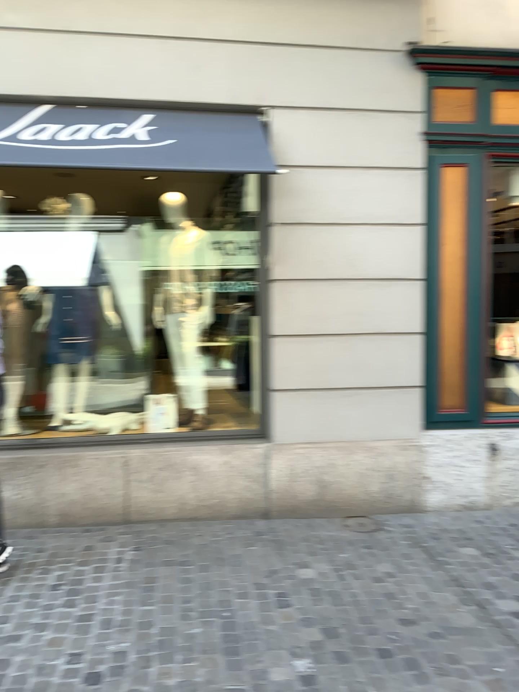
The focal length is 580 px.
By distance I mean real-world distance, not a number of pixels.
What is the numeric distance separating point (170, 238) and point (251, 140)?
3.80 feet

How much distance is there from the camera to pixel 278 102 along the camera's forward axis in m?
4.09

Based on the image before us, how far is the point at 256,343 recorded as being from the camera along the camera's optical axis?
4.31 metres

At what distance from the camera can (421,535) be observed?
395 cm

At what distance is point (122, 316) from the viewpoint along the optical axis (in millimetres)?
4633

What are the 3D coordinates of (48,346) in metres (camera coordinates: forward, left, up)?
(4.42, 1.62, -0.02)

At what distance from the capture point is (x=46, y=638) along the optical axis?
271 centimetres

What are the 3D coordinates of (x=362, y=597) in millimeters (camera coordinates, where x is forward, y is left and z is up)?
(3119, -548, -1366)

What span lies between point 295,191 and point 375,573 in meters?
2.59

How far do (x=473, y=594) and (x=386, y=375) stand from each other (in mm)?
1644

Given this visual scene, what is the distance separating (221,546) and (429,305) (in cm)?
230

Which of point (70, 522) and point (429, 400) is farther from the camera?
point (429, 400)

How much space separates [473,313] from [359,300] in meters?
0.89

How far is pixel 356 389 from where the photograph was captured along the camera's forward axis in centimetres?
431

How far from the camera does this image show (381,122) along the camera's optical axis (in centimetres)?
421

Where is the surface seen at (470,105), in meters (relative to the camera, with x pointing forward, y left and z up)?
(4.31, -1.56, 1.78)

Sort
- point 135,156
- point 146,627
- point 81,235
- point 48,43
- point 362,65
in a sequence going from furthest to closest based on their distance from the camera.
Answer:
point 81,235 → point 362,65 → point 48,43 → point 135,156 → point 146,627

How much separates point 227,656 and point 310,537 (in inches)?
54.4

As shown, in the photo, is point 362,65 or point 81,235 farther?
point 81,235

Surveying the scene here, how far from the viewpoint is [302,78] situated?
13.5 ft

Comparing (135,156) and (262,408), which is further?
(262,408)

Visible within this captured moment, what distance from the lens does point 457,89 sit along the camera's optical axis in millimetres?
4293

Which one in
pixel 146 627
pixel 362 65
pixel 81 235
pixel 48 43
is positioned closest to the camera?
pixel 146 627
